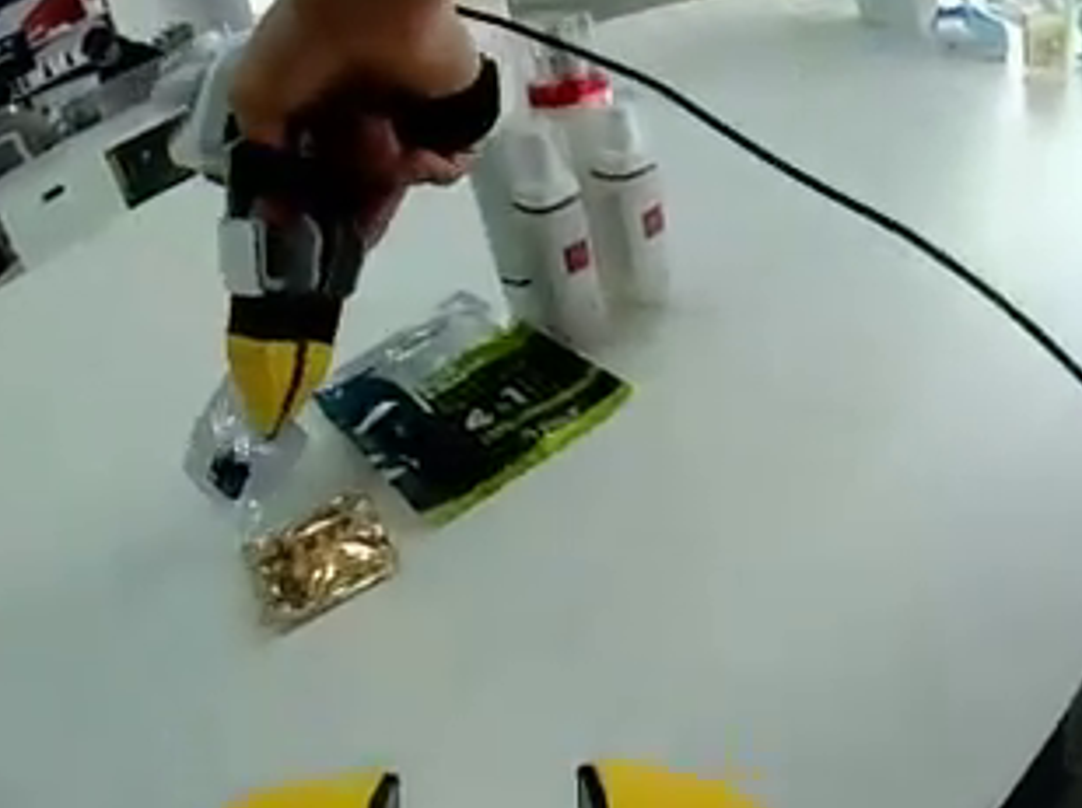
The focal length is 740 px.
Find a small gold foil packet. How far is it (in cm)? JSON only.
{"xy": [320, 561], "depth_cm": 31.2}
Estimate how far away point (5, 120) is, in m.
2.735
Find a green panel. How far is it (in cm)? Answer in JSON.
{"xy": [477, 410], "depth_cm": 36.3}
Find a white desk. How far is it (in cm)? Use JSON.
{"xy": [828, 491], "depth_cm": 27.0}
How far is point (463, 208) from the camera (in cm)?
59.4
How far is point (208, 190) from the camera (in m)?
0.927
